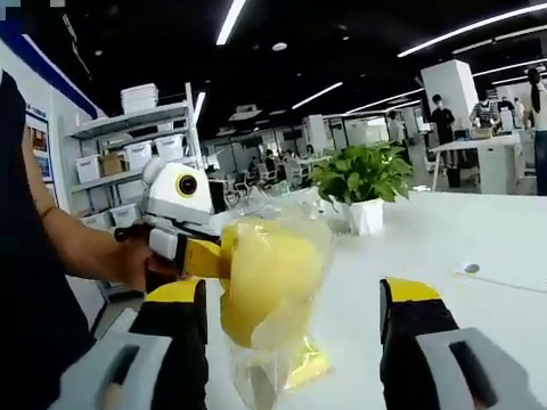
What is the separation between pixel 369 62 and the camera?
3.893m

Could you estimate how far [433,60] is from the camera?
369.5 cm

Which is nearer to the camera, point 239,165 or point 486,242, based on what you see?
point 486,242

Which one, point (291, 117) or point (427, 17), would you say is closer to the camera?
point (427, 17)

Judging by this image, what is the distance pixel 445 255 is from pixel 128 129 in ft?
10.123

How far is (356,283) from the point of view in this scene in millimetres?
547

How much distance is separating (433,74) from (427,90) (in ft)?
1.350

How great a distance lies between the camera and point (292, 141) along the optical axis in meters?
5.867

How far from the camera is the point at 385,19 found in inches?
93.32

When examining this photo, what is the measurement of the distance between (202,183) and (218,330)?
37.7 centimetres

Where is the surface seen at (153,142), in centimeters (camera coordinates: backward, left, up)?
(-208.1, 118.3, 56.9)

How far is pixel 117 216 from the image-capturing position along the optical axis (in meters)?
2.033

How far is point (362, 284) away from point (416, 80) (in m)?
5.955

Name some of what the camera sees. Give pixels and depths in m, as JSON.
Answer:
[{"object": "bagged yellow silicone block", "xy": [266, 271], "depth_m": 0.118}]

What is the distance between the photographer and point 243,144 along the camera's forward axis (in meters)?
5.755

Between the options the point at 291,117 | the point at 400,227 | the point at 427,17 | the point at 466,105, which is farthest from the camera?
the point at 291,117

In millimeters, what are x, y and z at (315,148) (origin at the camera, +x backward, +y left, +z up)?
(-5526, -980, 1332)

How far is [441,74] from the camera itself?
362.8 cm
